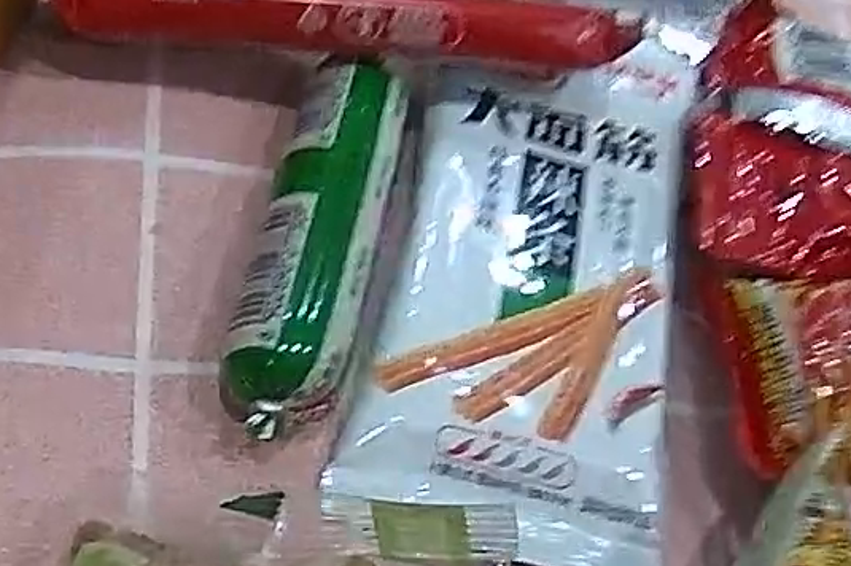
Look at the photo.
If the gripper drifted off the red sausage at [342, 18] and ended up over the white spicy-strip packet at [541, 336], which way did it drift, left or right?
Right.
If the white spicy-strip packet at [541, 336] slides left in the image, does the sideways gap between it and the green sausage at [310, 240] get smaller?
Yes.
